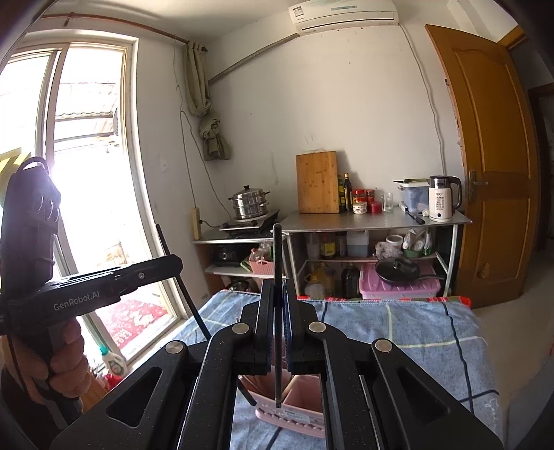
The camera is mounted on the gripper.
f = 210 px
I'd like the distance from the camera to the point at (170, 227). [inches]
52.4 inches.
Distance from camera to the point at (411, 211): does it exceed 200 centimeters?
nope
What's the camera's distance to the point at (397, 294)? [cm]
Estimated at 105.4 centimeters.
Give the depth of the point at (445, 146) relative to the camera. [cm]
The depth is 105.7 centimeters.
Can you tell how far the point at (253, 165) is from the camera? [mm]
1677 millimeters.
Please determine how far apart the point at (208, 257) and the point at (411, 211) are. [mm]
Around 1503 millimeters, point to point.
